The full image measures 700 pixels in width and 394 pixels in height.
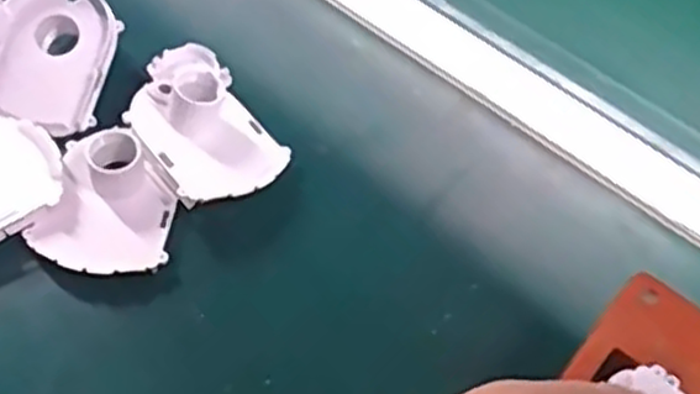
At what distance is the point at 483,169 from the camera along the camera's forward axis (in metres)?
0.462

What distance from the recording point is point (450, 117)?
1.579ft

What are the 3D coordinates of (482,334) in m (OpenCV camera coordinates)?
(0.066, 0.068, 0.420)

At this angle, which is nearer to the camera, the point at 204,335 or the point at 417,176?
the point at 204,335

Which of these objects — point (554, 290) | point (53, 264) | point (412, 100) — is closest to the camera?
point (53, 264)

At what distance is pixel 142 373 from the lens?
391 millimetres

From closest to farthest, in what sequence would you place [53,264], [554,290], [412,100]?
[53,264] < [554,290] < [412,100]

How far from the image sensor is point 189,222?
419 mm

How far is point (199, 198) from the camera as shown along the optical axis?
1.349 ft

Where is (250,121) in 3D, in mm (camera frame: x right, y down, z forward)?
(-54, -41, 455)

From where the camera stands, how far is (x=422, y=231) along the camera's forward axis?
0.439 m

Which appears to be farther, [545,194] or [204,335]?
[545,194]

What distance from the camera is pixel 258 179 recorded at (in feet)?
1.410

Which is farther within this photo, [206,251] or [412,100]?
[412,100]

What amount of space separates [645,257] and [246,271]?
21.5 cm

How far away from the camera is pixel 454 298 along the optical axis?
425 mm

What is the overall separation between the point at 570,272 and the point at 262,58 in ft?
0.701

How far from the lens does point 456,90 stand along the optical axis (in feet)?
1.639

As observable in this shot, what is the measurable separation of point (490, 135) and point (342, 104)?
85 millimetres

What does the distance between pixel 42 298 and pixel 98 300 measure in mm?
27

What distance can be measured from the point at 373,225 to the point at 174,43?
0.157 meters

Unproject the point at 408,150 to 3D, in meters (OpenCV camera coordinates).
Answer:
(0.032, -0.026, 0.465)

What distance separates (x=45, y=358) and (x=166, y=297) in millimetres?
63
